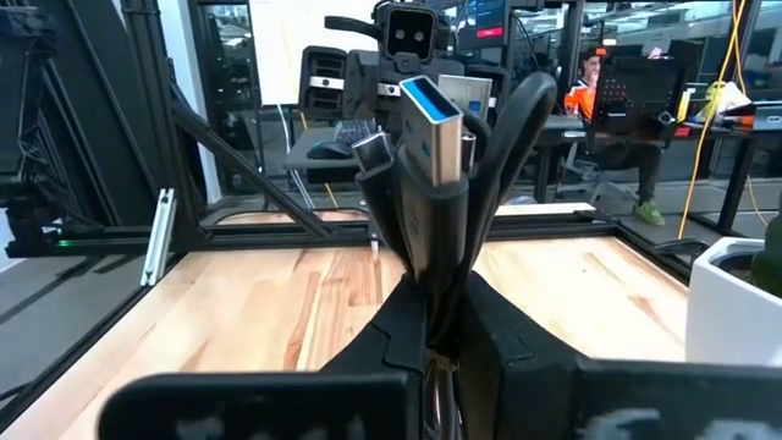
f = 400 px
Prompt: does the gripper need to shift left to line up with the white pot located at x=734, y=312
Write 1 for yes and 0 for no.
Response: 0

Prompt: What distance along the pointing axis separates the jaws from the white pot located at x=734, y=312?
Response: 6 inches forward.

